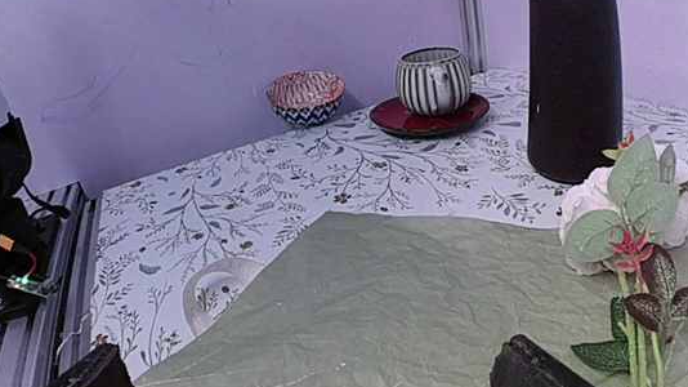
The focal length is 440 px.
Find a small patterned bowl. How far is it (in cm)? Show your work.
Pixel: (305, 97)
Edges: (269, 99), (340, 99)
Apparent size = 340 - 269 = 71 px
Physical size: about 10.7 cm
Distance = focal length * physical size / apparent size = 440 * 10.7 / 71 = 66.3 cm
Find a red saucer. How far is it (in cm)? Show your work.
Pixel: (388, 115)
Edges: (371, 119), (486, 114)
Apparent size = sqrt((486 - 371)^2 + (119 - 114)^2) = 115 px
Physical size: about 14.7 cm
Distance = focal length * physical size / apparent size = 440 * 14.7 / 115 = 56.2 cm
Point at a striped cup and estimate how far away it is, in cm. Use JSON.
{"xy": [434, 74], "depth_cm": 50.0}
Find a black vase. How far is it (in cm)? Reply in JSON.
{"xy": [575, 119], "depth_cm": 32.5}
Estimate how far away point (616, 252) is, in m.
0.20
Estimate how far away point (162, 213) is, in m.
0.46
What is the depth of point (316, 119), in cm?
61.6
